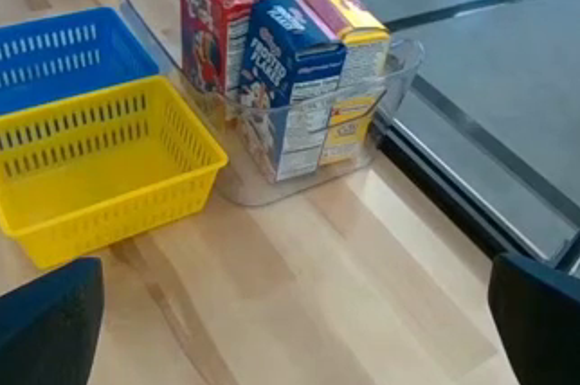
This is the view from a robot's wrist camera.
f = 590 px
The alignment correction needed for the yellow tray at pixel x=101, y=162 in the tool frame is 5.2 inches to the left and 3.5 inches down.
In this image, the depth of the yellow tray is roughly 18.4 inches.
